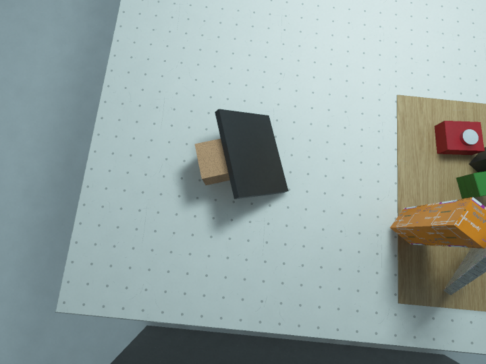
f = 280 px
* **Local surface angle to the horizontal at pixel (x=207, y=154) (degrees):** 0°
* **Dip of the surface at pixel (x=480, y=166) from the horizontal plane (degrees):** 90°
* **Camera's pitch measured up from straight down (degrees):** 11°
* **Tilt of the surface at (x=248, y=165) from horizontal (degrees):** 37°
